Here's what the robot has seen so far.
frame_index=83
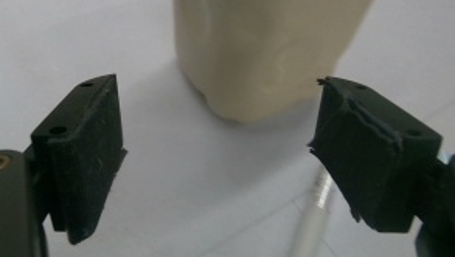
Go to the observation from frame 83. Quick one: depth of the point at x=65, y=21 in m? Roughly 0.241 m.
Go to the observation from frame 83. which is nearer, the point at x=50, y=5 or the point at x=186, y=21 The point at x=186, y=21.
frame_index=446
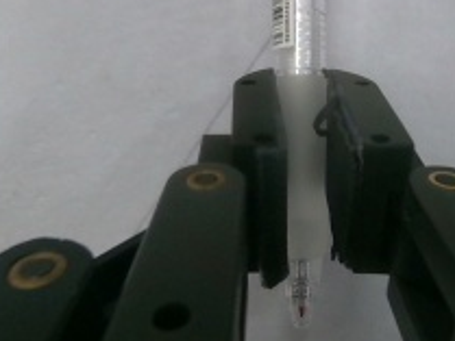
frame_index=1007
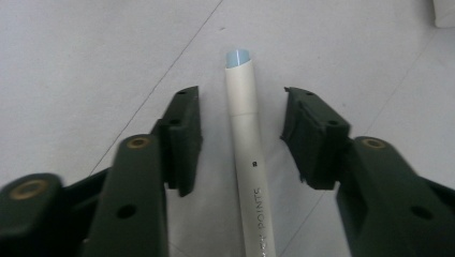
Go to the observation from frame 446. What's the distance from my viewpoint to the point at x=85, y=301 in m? Roughly 0.063 m.
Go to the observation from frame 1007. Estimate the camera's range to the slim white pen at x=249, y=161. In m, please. Roughly 0.096 m.
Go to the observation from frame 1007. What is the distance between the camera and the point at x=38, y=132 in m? Roughly 0.106 m.
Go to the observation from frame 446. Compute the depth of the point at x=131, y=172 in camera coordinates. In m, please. Roughly 0.121 m.
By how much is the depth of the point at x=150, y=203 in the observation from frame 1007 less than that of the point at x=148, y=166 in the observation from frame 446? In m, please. 0.069 m.
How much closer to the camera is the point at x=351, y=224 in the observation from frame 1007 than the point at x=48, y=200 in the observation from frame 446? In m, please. 0.059 m.
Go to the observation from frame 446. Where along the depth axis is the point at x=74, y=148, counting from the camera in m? Roughly 0.124 m.
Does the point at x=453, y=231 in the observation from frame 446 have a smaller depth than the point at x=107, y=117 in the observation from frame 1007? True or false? True.
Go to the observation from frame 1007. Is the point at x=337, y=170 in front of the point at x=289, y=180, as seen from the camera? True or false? True.
